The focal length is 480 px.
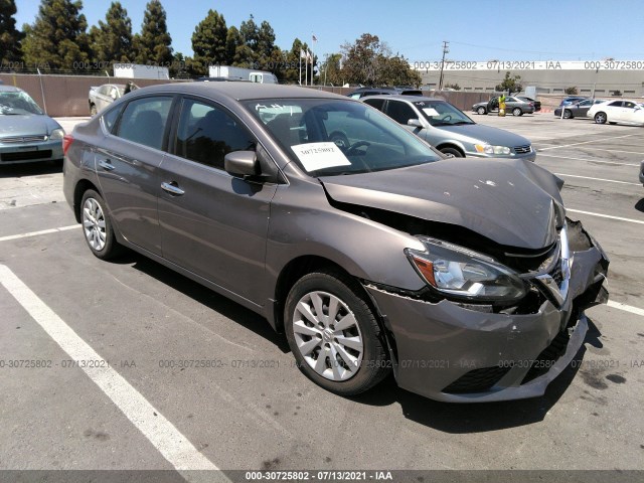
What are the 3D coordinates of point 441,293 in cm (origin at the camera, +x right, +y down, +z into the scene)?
(57, 25, 231)

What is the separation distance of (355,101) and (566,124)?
31405 mm

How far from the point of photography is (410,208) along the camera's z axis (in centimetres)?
253

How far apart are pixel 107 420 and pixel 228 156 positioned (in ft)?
5.47

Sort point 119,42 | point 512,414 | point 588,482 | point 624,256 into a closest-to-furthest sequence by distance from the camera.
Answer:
point 588,482
point 512,414
point 624,256
point 119,42

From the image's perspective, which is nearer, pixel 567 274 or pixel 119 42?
pixel 567 274

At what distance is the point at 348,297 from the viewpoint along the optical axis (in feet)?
8.45

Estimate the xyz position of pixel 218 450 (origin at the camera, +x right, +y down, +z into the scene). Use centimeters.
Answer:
(-52, 105, 241)

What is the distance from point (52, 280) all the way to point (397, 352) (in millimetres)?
3468

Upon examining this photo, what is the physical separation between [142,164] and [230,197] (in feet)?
3.75

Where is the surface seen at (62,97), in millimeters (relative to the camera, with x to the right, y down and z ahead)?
(-12060, -6721, 22297)

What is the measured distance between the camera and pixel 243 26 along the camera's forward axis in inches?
2936

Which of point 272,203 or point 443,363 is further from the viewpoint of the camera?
point 272,203

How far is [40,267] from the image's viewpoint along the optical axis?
186 inches

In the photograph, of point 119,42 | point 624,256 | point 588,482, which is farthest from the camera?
point 119,42

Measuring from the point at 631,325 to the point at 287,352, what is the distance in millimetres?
2713

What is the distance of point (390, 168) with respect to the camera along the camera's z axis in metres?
3.28

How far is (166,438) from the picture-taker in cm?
248

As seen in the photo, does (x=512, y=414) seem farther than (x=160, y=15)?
No

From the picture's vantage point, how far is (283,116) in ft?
10.9

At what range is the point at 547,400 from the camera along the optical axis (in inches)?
111

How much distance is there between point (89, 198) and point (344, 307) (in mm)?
3294

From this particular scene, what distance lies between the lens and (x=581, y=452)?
7.97ft
